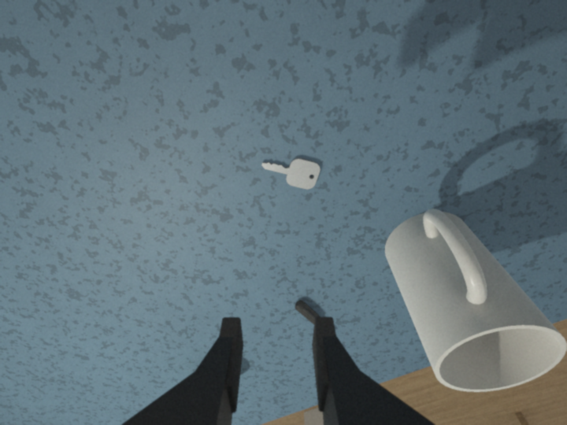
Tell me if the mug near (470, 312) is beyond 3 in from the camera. Yes
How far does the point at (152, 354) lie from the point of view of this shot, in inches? 15.0
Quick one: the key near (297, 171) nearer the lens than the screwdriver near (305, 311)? Yes
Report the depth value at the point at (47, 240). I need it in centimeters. 27.5
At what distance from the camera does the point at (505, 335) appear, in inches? 8.5
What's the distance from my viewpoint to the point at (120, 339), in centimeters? 36.4
